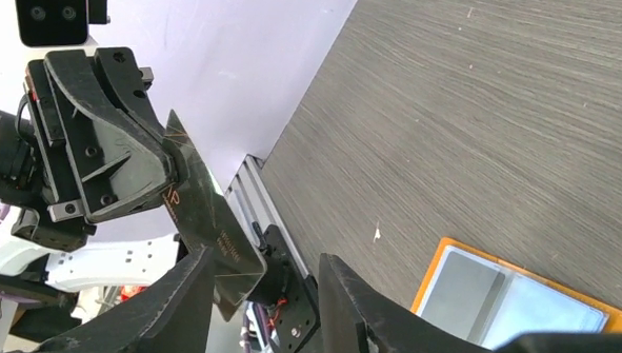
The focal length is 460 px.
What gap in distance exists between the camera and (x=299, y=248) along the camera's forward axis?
23.60 inches

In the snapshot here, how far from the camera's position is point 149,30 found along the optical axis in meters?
0.68

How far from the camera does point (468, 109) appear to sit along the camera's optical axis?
0.45m

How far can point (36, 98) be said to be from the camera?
0.25m

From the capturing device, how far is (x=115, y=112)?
23.8cm

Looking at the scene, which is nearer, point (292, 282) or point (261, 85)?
point (292, 282)

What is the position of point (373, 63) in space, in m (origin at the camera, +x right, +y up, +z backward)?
(0.078, 0.144, -0.606)

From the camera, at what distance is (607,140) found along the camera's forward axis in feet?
1.09

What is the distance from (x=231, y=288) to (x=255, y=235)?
52.3 cm

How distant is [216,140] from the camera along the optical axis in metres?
0.80

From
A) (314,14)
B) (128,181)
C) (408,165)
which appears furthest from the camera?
(314,14)

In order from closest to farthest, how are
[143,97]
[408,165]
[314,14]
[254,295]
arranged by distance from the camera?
[143,97], [408,165], [254,295], [314,14]

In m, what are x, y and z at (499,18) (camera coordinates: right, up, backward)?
(0.176, 0.148, -0.456)

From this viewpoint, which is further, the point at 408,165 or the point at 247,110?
the point at 247,110

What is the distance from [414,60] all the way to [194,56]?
0.35 metres

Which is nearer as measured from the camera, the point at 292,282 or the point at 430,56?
the point at 430,56

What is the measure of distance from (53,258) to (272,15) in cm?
48.0

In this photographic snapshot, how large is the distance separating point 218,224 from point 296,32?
2.044 ft

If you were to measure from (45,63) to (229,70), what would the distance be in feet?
1.67

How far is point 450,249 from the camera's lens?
0.39 meters

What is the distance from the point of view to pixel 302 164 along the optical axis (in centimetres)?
66.6

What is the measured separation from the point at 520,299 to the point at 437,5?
35.1 cm

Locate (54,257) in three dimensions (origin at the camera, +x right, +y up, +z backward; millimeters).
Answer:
(-326, -102, -544)
